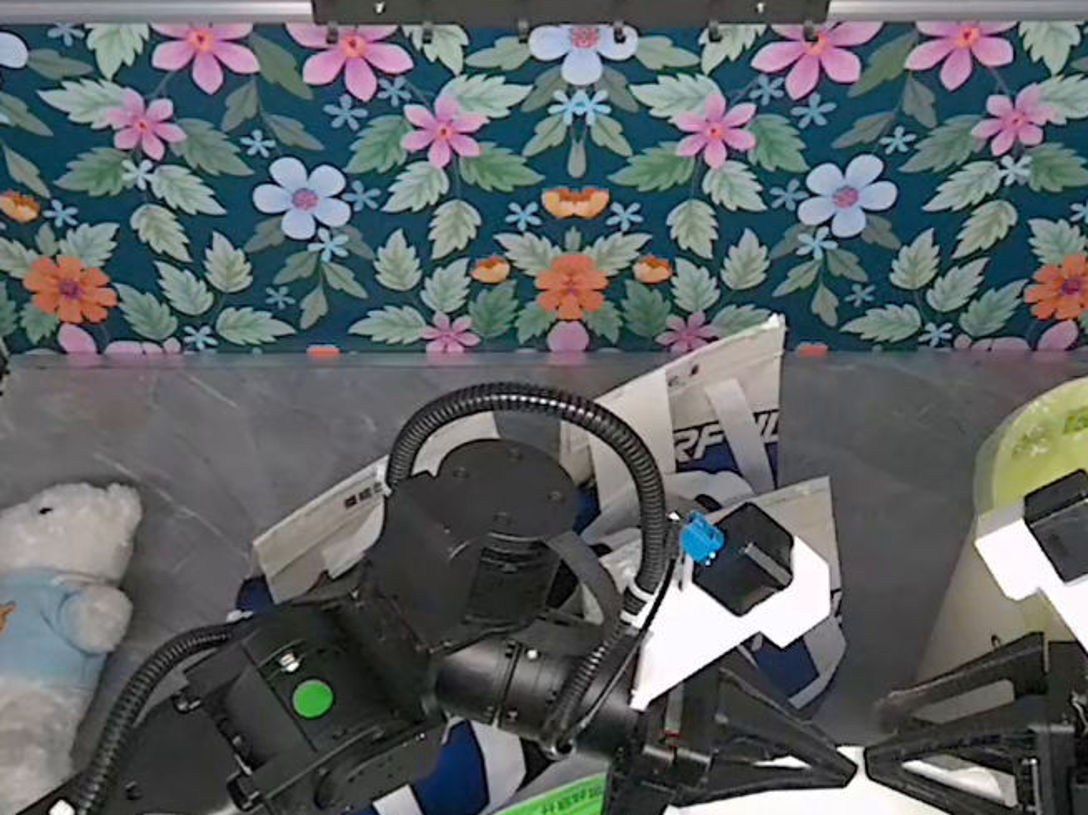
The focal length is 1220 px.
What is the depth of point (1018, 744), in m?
0.467
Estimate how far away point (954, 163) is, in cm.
109.5
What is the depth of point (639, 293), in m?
1.209
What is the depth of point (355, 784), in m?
0.466
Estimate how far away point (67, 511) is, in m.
0.982
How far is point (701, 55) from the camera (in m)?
1.014
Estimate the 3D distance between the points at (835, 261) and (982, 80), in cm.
21.8
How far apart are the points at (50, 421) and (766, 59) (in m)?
0.739
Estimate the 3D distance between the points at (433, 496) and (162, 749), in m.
0.138
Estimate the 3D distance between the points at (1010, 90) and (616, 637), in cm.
75.9
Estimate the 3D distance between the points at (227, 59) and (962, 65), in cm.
61.3
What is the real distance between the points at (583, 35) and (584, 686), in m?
0.667
